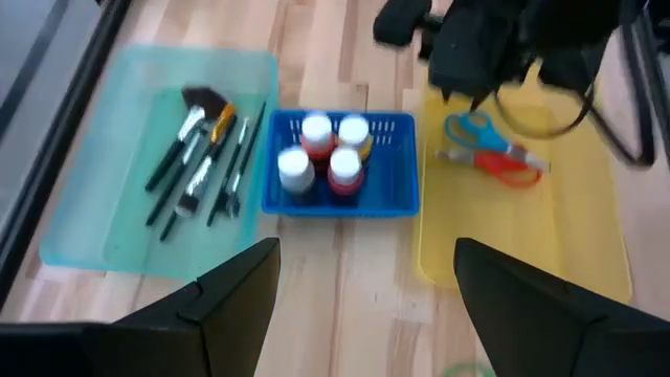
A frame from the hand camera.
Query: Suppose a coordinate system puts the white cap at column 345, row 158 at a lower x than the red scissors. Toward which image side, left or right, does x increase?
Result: Right.
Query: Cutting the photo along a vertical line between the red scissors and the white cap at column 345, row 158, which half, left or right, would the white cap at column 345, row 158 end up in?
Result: Left.
